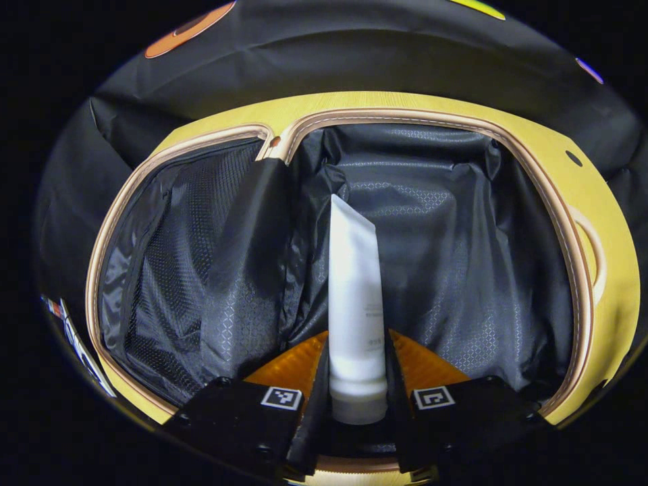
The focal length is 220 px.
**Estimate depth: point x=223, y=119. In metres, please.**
0.355 metres.

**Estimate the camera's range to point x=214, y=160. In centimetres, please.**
18.9 centimetres.

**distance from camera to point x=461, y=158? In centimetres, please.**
17.5 centimetres.

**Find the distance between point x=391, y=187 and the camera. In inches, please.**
7.5 inches.

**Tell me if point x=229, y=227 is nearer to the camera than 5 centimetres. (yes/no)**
No.

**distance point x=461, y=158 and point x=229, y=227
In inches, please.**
8.9 inches.

